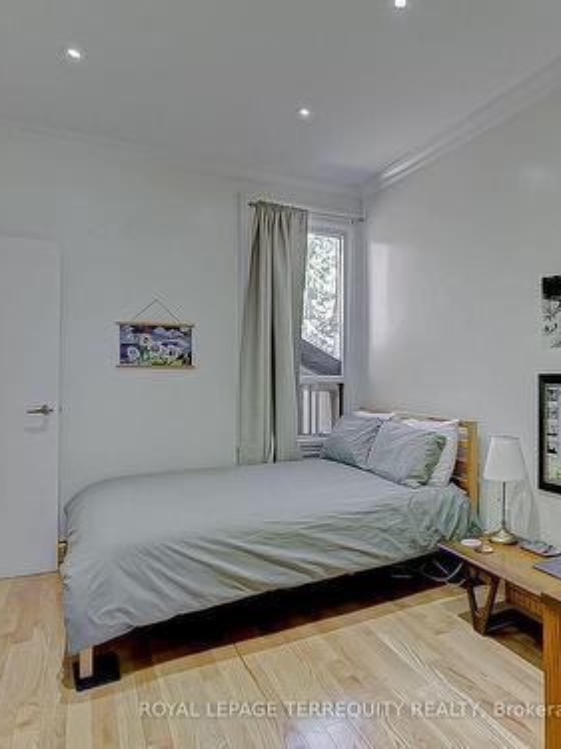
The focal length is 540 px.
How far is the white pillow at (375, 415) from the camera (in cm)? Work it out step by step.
Edge pixels: (352, 412), (394, 417)
Real size ≈ 31.2 cm
Apparent size = √((394 - 352)² + (417 - 412)²) = 42 px
Distance from the camera = focal length × real size / apparent size = 540 × 31.2 / 42 = 401.1 cm
